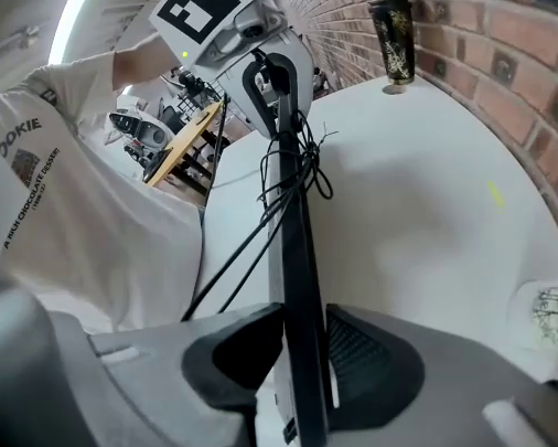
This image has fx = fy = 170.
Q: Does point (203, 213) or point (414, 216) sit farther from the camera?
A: Point (203, 213)
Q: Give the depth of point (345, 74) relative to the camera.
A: 87.8 cm
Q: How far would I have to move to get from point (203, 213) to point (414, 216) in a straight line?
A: 42.8 cm
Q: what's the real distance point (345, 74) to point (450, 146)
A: 121.0 cm
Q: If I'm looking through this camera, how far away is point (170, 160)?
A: 106.1 cm
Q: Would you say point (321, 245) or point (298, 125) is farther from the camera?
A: Point (321, 245)
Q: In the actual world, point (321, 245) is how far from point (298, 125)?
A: 15.1 cm
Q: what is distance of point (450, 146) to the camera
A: 15.5 cm
